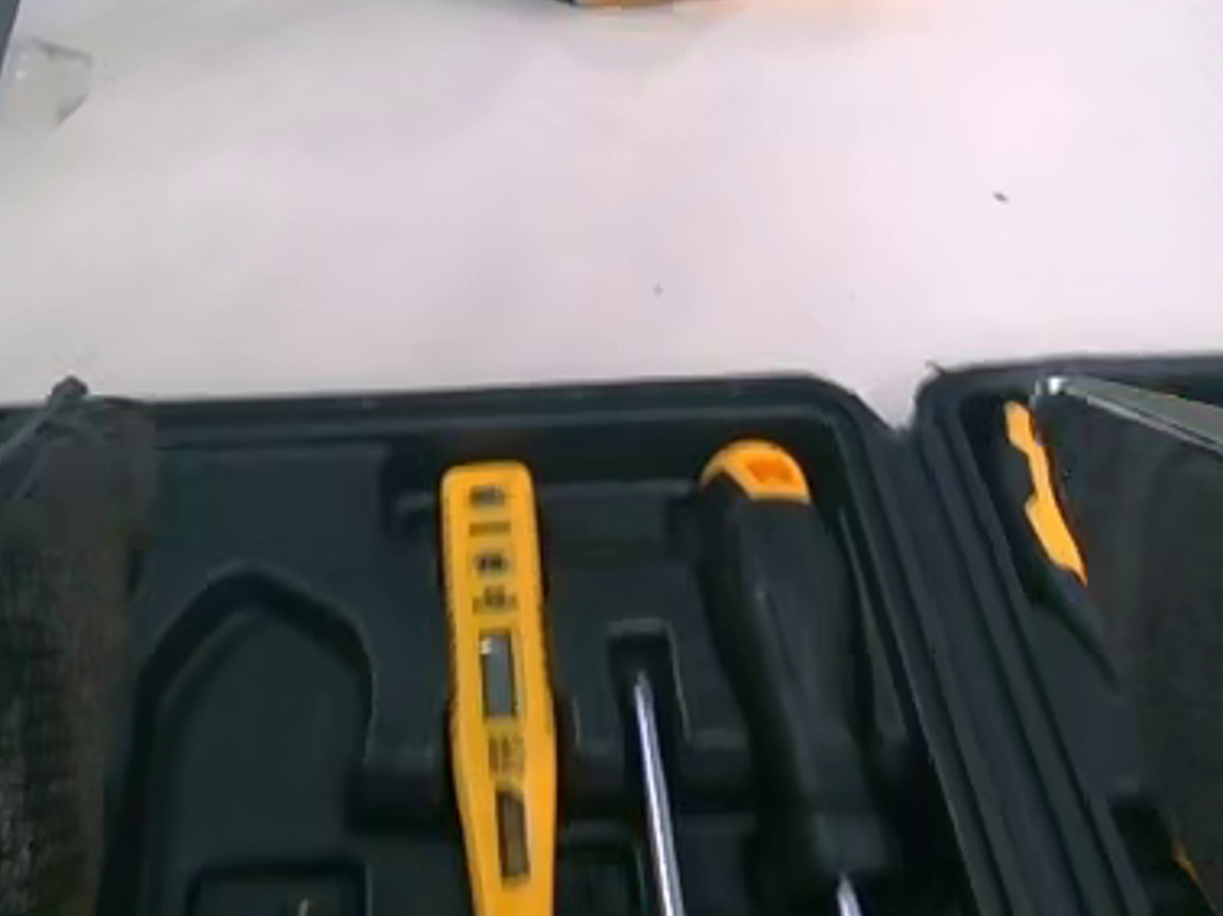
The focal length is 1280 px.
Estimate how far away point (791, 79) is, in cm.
37.0
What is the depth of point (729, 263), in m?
0.319
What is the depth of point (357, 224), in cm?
32.7
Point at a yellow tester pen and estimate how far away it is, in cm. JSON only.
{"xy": [486, 500], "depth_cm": 24.2}
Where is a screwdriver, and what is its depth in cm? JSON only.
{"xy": [781, 600], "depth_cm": 22.2}
